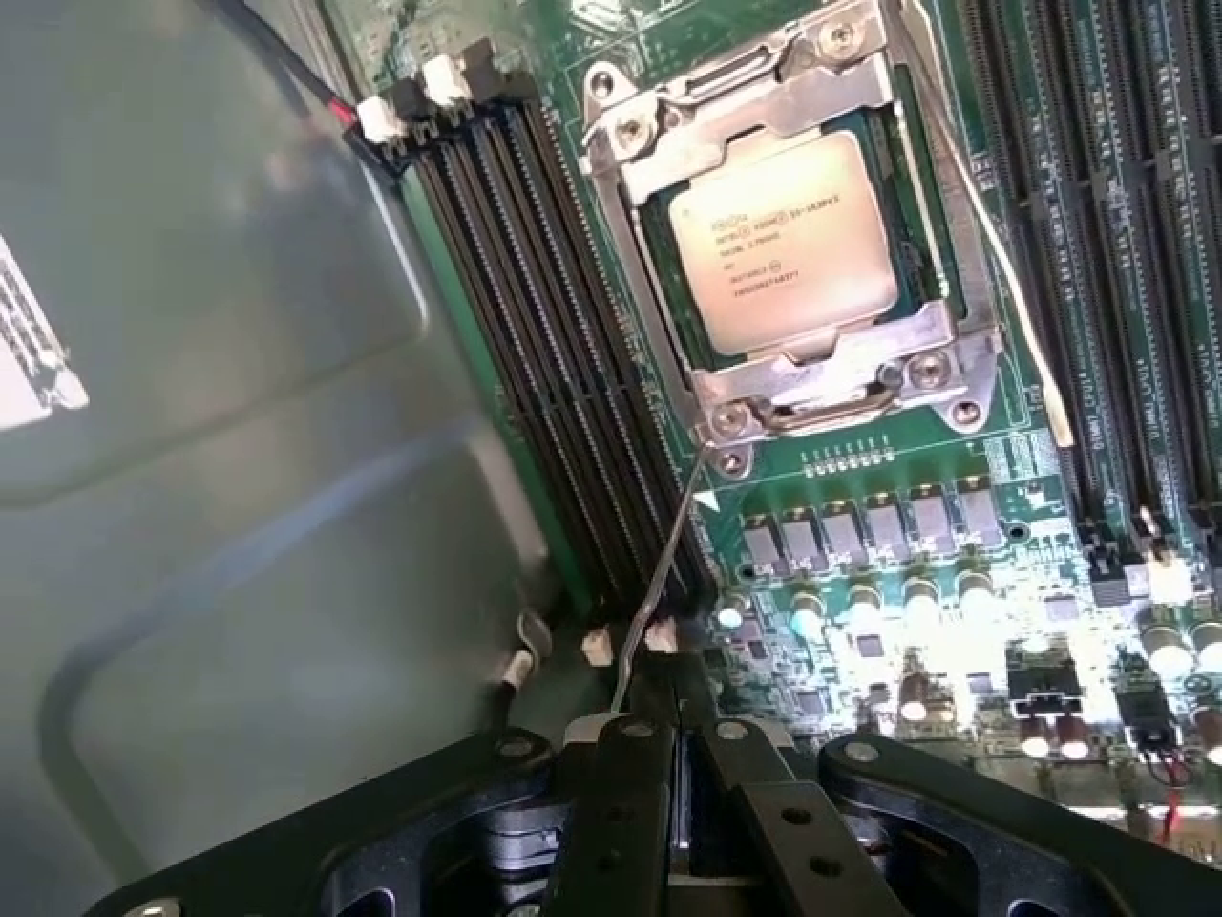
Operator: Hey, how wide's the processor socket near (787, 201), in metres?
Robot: That'd be about 0.043 metres.
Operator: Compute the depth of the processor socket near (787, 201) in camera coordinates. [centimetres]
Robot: Depth: 16.0 centimetres.
